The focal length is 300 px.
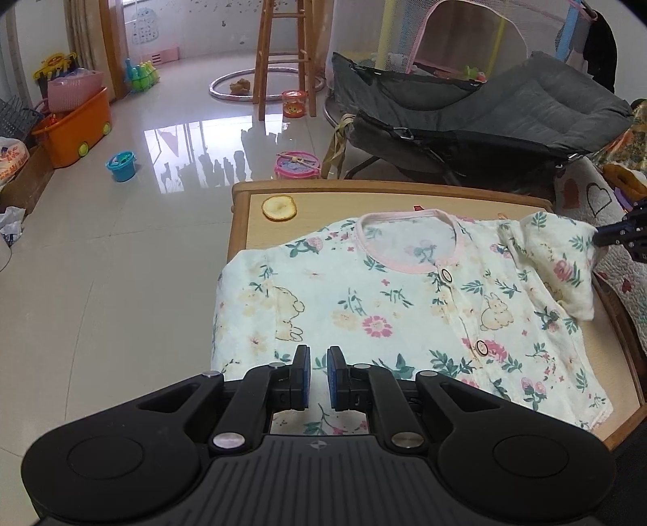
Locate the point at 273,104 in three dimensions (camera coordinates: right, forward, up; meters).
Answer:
(-0.278, 1.598, 1.057)

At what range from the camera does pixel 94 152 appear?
1.30m

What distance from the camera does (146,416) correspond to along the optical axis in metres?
0.06

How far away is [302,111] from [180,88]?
4.239 ft

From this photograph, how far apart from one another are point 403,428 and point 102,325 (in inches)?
36.43

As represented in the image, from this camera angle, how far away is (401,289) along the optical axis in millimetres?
266

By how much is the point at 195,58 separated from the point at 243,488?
404.2cm

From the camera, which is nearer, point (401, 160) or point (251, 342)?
point (251, 342)

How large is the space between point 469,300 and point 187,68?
3.42 meters

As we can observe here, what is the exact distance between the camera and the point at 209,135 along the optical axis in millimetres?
1370

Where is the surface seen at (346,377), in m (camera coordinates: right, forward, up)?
(0.010, 0.105, -0.035)

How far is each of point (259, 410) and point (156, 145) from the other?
5.505 ft

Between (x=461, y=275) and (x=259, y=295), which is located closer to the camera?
(x=259, y=295)

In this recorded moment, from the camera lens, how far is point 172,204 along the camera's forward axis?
3.374 feet

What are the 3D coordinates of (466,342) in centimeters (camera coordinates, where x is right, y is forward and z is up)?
(12.9, 23.8, -5.5)

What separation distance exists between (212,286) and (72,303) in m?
0.51

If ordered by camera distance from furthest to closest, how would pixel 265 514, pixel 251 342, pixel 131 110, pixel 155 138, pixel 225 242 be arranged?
pixel 131 110, pixel 155 138, pixel 225 242, pixel 251 342, pixel 265 514

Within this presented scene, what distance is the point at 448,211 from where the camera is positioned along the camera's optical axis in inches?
13.91

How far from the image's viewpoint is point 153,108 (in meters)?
1.67

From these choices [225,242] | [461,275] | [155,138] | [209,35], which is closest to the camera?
[461,275]

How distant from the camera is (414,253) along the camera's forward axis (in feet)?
0.98

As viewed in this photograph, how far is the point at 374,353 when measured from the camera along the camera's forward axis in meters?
0.23
